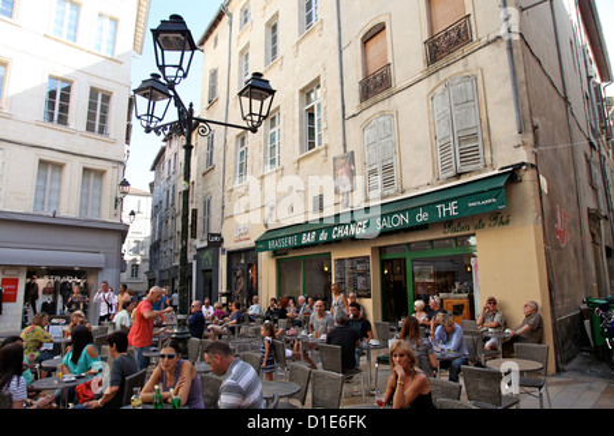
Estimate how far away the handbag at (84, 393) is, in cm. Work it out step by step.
Edge pixels: (92, 380), (78, 403)
Physical span ~ 30.1 cm
Span in the image = sqrt((92 - 78)**2 + (403 - 380)**2) = 27 px
Focal length ~ 380 px
Depth = focal length * physical span / span in the image = 380 * 30.1 / 27 = 423.6 cm
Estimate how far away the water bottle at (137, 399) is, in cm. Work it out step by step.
Edge pixels: (136, 387), (136, 408)
Physical span ~ 17.3 cm
Span in the image = 408 - 387 = 21 px
Depth = focal length * physical span / span in the image = 380 * 17.3 / 21 = 313.0 cm
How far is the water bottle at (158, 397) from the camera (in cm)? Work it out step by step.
Edge pixels: (158, 384), (157, 408)
Physical span ~ 20.2 cm
Span in the image = sqrt((158 - 157)**2 + (408 - 384)**2) = 24 px
Depth = focal length * physical span / span in the image = 380 * 20.2 / 24 = 319.8 cm
